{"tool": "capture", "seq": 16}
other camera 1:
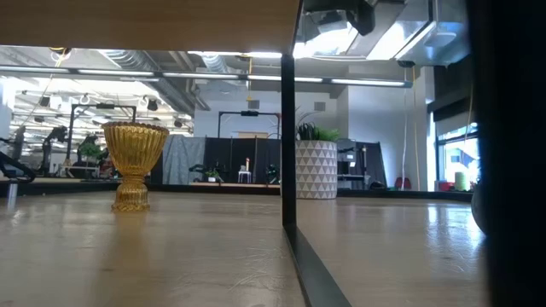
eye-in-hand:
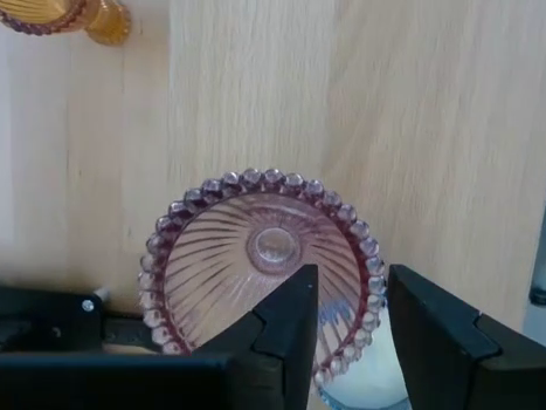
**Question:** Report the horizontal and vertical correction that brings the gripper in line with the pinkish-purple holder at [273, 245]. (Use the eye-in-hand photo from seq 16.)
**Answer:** 2.5 cm to the left, then 0.2 cm up

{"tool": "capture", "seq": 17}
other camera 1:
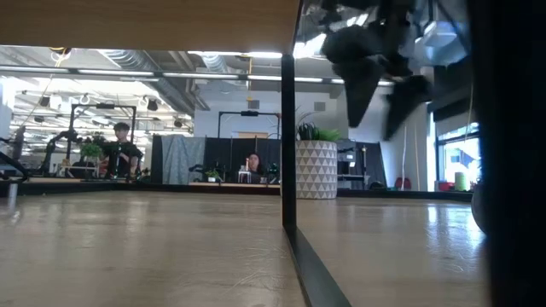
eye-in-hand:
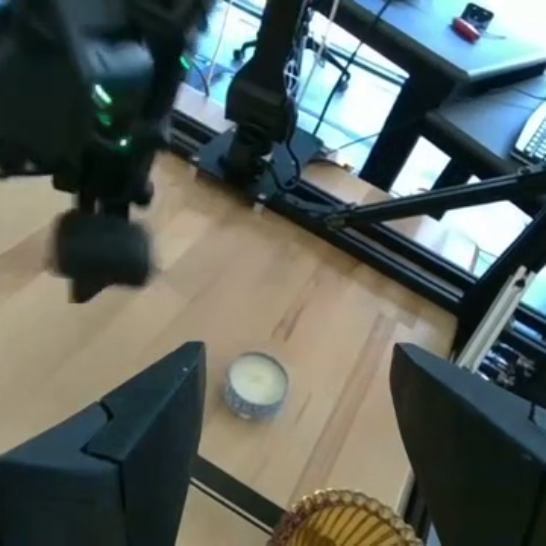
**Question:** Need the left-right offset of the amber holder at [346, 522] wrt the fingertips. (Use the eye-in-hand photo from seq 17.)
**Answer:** 2.9 cm to the right

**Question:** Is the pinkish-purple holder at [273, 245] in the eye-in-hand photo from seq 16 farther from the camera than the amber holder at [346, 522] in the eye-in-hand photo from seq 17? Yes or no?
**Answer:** no

